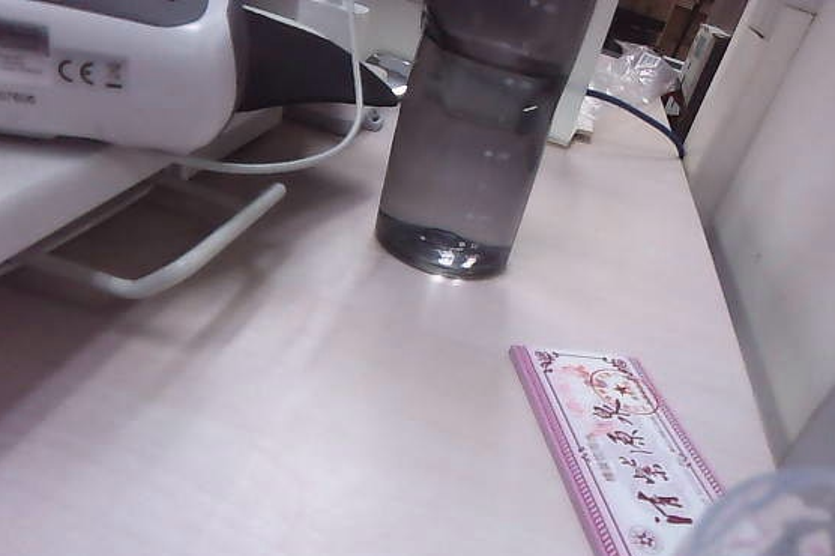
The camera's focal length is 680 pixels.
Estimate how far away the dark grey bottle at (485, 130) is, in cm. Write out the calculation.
True size ≈ 6.8 cm
Endpoints: (399, 110), (545, 145)
Size in pixels = √((545 - 399)² + (145 - 110)²) = 150 px
Distance = focal length · true size / size in pixels = 680 · 6.8 / 150 = 30.8 cm
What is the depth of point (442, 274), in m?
0.324
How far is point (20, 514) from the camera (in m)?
0.167
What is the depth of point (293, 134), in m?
0.424
